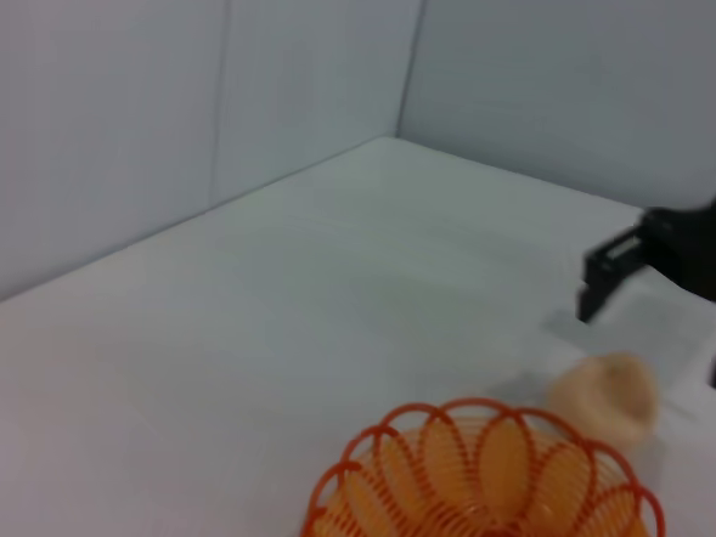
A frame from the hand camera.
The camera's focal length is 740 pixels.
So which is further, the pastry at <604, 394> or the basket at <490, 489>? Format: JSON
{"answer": "pastry"}
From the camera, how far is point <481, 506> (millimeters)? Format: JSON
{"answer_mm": 332}
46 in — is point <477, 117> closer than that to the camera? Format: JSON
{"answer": true}
